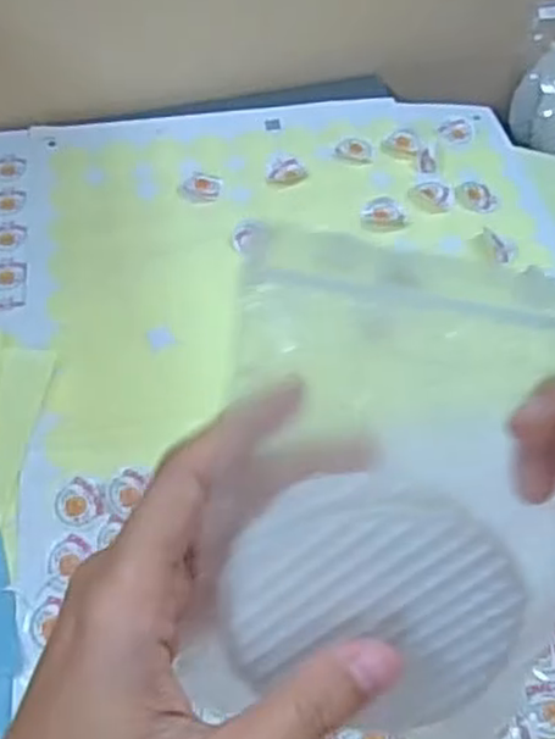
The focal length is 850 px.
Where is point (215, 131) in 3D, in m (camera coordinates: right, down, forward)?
(-0.043, -0.164, 0.574)

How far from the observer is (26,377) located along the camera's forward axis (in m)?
0.451

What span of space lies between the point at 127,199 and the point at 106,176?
0.089 ft

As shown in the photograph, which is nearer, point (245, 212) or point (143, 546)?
point (143, 546)

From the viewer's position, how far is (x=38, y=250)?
509 mm

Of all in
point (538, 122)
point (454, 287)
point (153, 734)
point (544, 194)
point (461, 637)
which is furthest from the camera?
point (538, 122)

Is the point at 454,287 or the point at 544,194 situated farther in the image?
the point at 544,194

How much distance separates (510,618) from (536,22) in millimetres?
514

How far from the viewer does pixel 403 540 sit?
204mm

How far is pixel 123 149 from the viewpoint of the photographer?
563 millimetres

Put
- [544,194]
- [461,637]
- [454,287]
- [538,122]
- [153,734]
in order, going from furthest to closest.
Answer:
[538,122] > [544,194] > [454,287] > [461,637] > [153,734]

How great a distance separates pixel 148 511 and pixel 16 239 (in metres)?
0.353

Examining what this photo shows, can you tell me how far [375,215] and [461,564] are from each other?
350mm

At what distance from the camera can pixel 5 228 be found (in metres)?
0.520

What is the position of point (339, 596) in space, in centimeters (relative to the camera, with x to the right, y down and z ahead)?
(1.5, 5.5, 21.2)

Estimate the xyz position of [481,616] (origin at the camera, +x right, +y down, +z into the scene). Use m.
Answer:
(0.050, 0.061, 0.213)

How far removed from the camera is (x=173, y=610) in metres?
0.206

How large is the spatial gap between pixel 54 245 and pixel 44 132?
0.106m

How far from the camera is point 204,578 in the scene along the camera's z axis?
0.219 metres

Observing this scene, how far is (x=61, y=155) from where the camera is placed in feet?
1.824

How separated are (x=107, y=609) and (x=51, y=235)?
14.09 inches

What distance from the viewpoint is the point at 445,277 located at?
49.2 centimetres
